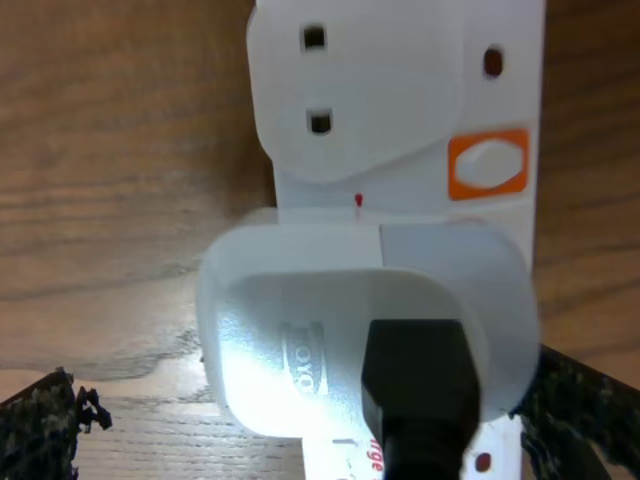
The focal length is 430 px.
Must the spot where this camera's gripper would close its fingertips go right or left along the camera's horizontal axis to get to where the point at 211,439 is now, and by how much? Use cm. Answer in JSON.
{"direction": "left", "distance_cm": 3.3}

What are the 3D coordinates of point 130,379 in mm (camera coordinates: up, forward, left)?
(-54, 160, 73)

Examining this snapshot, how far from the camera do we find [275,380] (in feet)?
0.292

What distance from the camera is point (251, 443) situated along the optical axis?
0.164 metres

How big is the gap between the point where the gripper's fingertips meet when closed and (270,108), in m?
0.066

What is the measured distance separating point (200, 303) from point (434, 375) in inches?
1.90

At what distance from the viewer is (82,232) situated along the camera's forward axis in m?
0.145

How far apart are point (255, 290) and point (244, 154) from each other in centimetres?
6.4

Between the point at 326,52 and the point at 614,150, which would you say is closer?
the point at 326,52

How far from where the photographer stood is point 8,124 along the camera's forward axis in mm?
135

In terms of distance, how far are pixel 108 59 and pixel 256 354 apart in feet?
0.341

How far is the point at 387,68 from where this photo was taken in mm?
98

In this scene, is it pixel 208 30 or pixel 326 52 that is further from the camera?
pixel 208 30

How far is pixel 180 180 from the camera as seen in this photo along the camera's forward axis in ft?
0.451

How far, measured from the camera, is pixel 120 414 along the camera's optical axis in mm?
165

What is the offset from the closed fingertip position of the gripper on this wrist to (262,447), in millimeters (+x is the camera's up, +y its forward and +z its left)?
(-45, 69, 13)

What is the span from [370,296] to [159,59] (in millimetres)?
99

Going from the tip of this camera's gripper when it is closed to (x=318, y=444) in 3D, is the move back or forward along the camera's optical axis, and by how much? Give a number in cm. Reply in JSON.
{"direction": "forward", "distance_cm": 3.9}

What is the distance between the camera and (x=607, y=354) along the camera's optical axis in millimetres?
145

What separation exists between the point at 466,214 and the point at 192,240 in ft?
0.280

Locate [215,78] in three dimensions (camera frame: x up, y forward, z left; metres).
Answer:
(0.049, 0.129, 0.032)

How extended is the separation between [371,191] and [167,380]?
0.109m

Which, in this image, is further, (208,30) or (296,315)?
(208,30)

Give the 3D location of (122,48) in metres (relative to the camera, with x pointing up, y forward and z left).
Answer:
(0.059, 0.127, 0.061)

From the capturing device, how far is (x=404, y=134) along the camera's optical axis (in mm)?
101
